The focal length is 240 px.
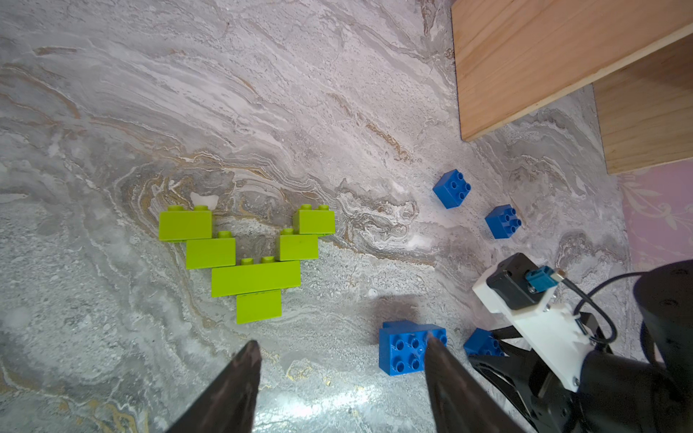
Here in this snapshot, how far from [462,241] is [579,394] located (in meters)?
0.160

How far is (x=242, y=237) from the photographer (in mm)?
213

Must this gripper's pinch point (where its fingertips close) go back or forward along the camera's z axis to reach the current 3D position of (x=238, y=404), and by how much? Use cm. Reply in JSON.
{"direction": "back", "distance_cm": 1.9}

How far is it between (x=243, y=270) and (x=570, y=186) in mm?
538

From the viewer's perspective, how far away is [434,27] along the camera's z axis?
0.348m

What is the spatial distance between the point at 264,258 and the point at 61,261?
135mm

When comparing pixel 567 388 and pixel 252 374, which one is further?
pixel 567 388

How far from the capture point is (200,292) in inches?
7.72

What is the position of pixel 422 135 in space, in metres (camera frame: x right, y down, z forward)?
(0.100, -0.092, 0.310)

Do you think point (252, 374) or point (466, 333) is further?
point (466, 333)

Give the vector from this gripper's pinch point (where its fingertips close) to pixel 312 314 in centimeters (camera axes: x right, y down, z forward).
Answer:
(-2.9, 3.8, 13.2)

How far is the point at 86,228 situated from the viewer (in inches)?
6.91

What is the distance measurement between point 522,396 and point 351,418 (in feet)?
0.491

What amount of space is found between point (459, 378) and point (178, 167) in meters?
0.231

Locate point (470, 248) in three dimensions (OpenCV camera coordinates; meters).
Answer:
(0.164, 0.044, 0.315)

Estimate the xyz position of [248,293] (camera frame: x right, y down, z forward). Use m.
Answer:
(-0.071, 0.056, 0.181)

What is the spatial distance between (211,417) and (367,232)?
0.210 metres

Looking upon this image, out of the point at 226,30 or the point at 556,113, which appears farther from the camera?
the point at 556,113

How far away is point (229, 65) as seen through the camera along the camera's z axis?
231 millimetres

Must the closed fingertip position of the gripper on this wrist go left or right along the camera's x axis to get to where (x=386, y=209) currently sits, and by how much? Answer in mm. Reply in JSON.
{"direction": "right", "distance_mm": 48}

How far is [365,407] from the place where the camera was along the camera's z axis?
0.234 meters

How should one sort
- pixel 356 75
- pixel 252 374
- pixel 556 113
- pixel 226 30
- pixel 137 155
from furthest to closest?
1. pixel 556 113
2. pixel 356 75
3. pixel 226 30
4. pixel 137 155
5. pixel 252 374

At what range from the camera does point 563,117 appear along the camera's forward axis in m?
0.449

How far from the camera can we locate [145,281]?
0.603 feet

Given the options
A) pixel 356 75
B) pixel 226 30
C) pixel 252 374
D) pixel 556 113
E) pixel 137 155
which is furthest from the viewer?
pixel 556 113

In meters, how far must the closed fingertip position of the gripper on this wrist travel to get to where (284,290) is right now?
0.138

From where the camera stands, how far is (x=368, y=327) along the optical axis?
24.7 centimetres
